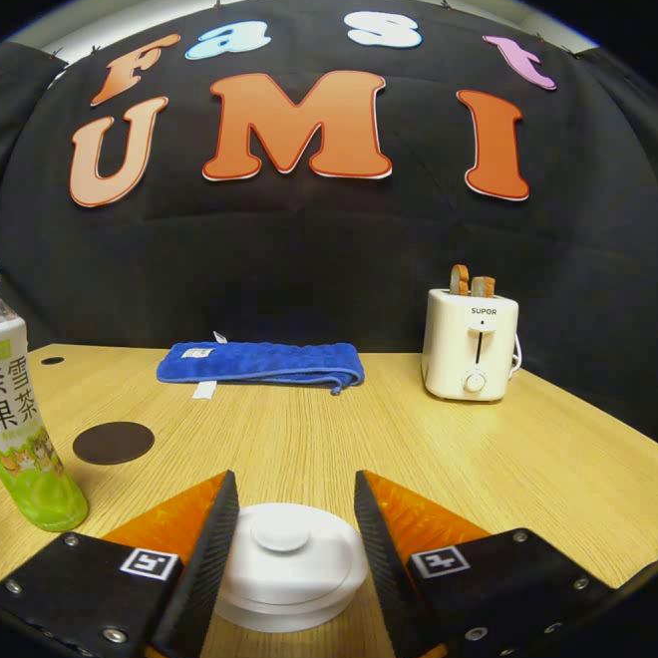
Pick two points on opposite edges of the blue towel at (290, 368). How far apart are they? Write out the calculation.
Actual size ≈ 35.7 cm
Edges: (158, 367), (362, 369)
Size in pixels = √((362 - 158)² + (369 - 367)²) = 204 px
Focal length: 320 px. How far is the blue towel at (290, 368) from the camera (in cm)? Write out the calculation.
Distance = focal length · actual size / size in pixels = 320 · 35.7 / 204 = 56.0 cm
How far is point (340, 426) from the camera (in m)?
0.366
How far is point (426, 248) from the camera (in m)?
0.592
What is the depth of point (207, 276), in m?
0.655
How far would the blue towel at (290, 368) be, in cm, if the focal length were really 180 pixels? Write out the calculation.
Distance = focal length · actual size / size in pixels = 180 · 35.7 / 204 = 31.5 cm
